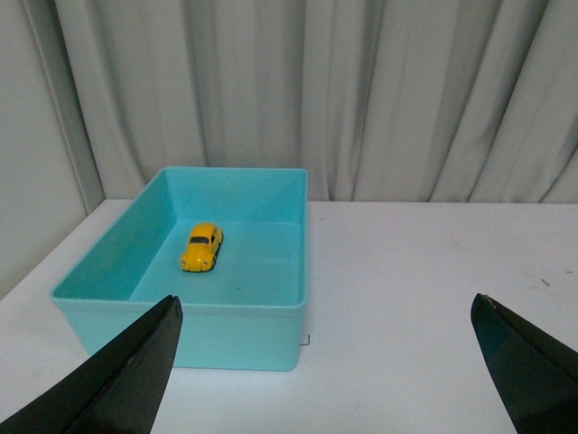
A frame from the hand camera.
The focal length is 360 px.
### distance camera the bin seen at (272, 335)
Approximately 333mm

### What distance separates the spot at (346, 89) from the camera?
Approximately 560mm

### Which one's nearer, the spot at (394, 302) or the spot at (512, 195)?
The spot at (394, 302)

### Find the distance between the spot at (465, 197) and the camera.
Approximately 668mm

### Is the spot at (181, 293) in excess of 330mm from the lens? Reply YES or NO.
YES

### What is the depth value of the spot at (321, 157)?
Approximately 620mm

